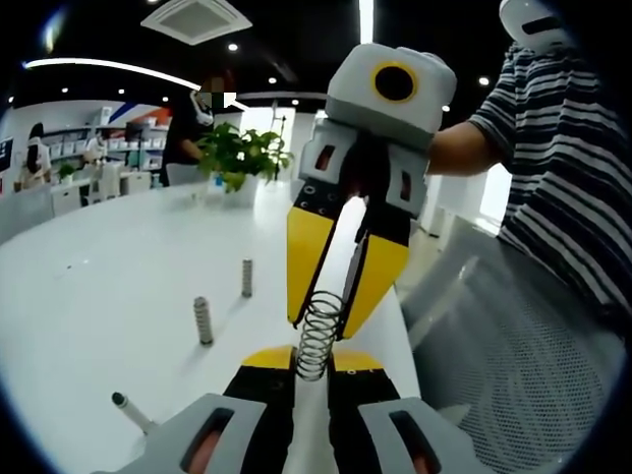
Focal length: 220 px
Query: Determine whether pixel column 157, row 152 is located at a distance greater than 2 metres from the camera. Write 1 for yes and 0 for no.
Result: 1
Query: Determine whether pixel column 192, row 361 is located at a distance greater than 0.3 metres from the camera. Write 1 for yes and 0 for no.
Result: 0
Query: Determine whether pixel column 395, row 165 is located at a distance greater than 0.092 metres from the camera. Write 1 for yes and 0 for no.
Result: 1
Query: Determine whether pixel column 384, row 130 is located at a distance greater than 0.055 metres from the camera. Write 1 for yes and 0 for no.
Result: 1
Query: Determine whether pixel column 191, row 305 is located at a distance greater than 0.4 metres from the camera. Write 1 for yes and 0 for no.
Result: 0
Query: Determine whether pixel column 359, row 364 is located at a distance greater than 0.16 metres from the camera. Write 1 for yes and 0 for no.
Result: 0
